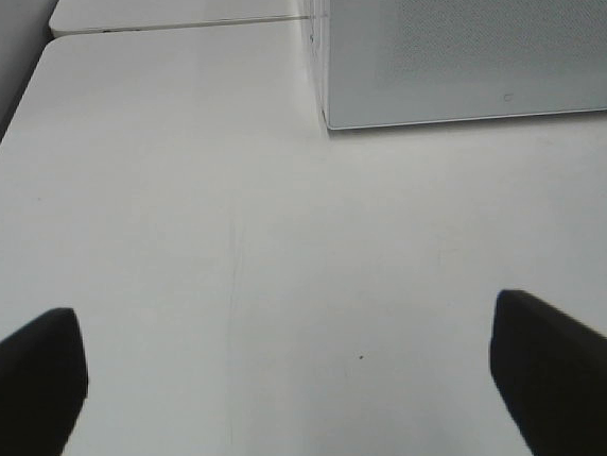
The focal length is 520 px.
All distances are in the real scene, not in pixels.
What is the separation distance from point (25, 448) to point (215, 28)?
0.676 metres

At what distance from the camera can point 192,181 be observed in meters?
0.517

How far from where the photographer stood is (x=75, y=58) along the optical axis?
66.0 centimetres

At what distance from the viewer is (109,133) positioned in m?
0.567

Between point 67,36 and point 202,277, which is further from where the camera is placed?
point 67,36

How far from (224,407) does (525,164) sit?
0.358 m

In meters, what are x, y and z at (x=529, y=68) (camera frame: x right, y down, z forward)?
(0.212, -0.150, 0.498)

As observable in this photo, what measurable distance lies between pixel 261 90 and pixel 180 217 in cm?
20.1

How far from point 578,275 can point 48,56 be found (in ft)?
2.139

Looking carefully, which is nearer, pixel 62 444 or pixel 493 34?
pixel 62 444

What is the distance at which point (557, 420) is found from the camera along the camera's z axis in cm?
10.0

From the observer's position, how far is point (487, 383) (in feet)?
1.250

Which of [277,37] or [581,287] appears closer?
[581,287]

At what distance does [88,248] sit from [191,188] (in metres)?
0.109

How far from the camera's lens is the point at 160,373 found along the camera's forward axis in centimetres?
39.3

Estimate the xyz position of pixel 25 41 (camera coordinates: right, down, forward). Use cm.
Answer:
(-36.2, -24.2, 67.3)

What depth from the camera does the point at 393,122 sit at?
1.767 feet

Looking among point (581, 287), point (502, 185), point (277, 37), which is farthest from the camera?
point (277, 37)

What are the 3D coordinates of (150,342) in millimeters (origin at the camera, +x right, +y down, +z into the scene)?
(-119, 89, 409)

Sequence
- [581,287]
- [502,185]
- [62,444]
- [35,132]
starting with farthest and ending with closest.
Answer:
[35,132], [502,185], [581,287], [62,444]

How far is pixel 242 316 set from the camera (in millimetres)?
421

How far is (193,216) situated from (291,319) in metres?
0.143

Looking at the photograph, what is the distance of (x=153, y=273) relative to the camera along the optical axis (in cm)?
45.0
